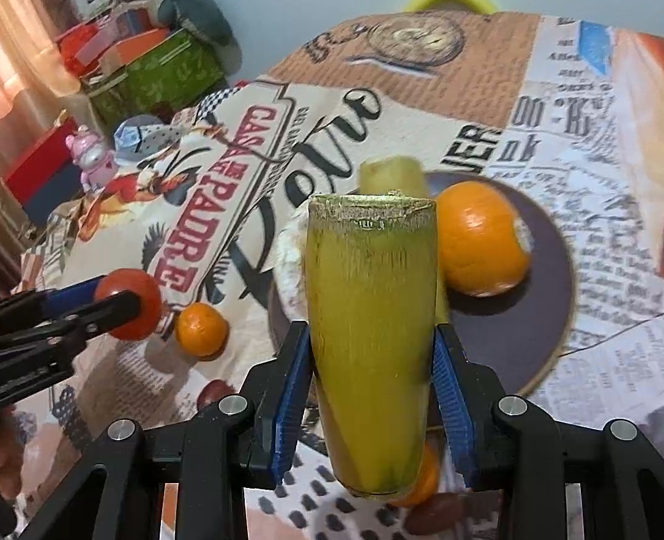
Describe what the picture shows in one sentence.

A robot gripper holds a yellow-green tapered object above a dark plate with an orange on it, on a table covered by a printed cloth, while a second gripper on the left holds a round red item.

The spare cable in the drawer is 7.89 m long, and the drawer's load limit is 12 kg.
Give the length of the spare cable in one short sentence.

The spare cable is 7.89 m long.

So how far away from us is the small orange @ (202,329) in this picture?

Maybe 24.2 cm.

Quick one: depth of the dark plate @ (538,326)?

18.5 cm or so.

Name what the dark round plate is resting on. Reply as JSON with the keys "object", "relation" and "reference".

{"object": "dark round plate", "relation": "on", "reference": "printed cloth"}

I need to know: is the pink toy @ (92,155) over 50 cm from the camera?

Yes.

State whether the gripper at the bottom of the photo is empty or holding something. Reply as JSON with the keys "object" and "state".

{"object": "bottom gripper", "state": "holding something"}

